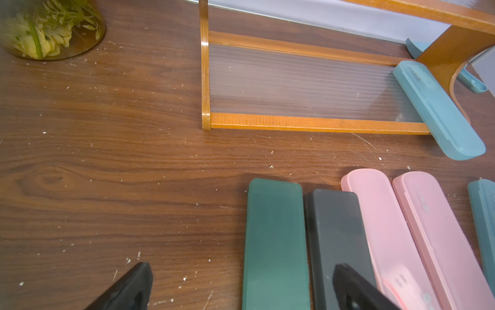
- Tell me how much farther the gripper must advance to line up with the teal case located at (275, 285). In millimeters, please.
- 47 millimeters
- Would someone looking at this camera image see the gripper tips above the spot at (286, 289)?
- yes
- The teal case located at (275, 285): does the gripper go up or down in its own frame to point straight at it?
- down
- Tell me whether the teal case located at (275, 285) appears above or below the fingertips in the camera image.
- below
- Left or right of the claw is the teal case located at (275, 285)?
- right
